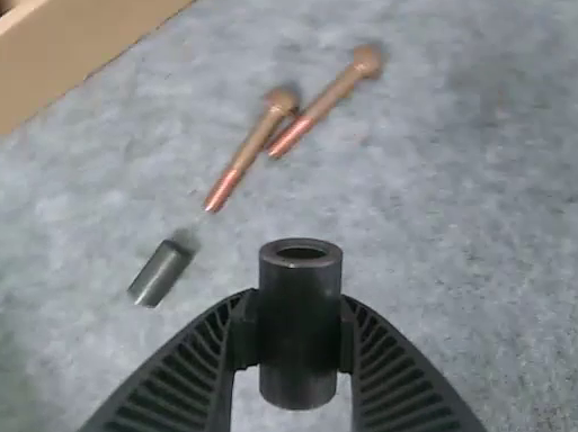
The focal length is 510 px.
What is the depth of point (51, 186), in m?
0.294
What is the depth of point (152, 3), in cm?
26.6
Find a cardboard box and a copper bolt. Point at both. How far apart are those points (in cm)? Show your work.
Cardboard box: pixel (71, 20), depth ~ 24.4 cm
Copper bolt: pixel (366, 65), depth ~ 25.9 cm
Offset in the image plane ~ 14.4 cm
Depth offset = 25.9 - 24.4 = 1.5 cm
Straight-line distance = sqrt(offset in the image plane**2 + depth offset**2) = sqrt(14.4**2 + 1.5**2) = 14.5 cm
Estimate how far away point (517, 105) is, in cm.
26.3
